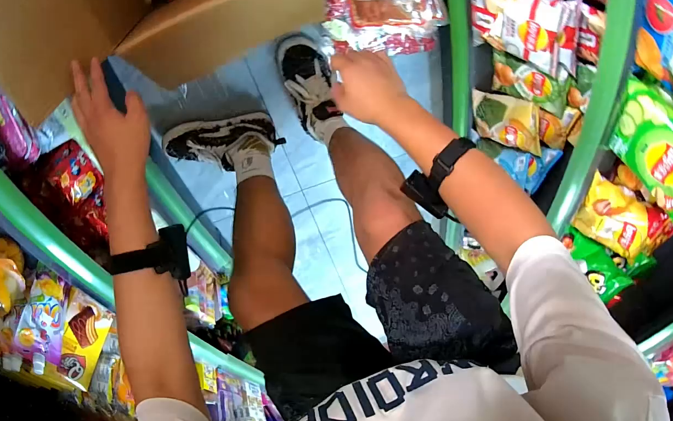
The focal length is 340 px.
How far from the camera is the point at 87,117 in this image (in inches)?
12.18

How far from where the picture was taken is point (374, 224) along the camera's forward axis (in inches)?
18.22

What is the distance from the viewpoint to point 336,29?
625 mm

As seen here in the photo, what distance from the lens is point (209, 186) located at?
92.2 cm

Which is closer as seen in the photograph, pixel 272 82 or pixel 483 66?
pixel 483 66

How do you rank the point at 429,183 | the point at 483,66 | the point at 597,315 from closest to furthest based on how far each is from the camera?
the point at 597,315 → the point at 429,183 → the point at 483,66

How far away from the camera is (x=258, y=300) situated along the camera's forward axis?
50.9 cm

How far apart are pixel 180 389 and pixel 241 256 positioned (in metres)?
0.306

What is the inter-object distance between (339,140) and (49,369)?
67.0cm

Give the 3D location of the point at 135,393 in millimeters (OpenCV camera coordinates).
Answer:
(-206, 198, 272)

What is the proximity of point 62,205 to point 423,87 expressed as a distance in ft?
3.367

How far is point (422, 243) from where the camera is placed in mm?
449

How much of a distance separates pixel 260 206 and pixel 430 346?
395 millimetres

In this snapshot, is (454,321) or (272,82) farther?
(272,82)

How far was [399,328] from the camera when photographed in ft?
1.450

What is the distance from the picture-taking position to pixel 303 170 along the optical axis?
102.7cm

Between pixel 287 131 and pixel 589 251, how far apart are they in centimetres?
81.4

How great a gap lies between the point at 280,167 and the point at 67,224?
0.594 m

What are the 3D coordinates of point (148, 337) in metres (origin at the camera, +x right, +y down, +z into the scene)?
(-0.187, 0.132, 0.286)

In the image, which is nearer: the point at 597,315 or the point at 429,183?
the point at 597,315

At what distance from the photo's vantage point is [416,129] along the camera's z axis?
39.7 centimetres

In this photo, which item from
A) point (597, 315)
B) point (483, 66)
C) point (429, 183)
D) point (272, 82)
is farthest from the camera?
point (272, 82)

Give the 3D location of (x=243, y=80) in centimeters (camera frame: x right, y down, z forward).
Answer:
(-21.5, -30.4, 72.8)
